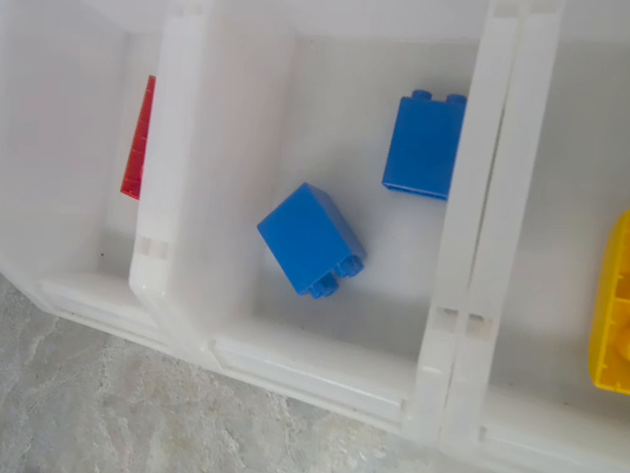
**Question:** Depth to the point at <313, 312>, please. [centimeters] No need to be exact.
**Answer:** Close to 23 centimeters.

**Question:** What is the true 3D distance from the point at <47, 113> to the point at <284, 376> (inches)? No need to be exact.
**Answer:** I'd say 7 inches.

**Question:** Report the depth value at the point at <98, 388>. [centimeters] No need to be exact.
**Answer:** Its depth is about 28 centimeters.

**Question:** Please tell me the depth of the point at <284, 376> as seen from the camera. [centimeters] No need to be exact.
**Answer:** 19 centimeters.

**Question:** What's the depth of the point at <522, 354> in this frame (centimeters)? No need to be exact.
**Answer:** Maybe 19 centimeters.

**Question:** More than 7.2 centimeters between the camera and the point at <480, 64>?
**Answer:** yes

